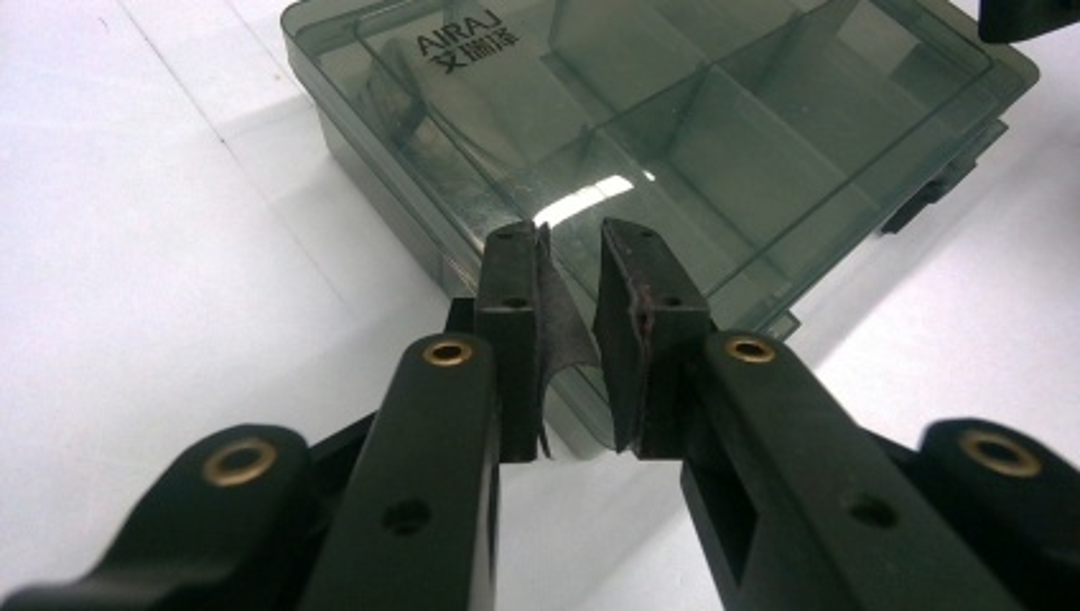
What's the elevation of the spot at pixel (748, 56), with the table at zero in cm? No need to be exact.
4

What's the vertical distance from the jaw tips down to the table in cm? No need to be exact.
5

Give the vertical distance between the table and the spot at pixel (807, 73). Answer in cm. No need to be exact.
4

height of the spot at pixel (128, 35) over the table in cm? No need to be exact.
0

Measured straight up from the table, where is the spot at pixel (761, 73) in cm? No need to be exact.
4

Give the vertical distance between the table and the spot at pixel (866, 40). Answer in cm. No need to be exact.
4

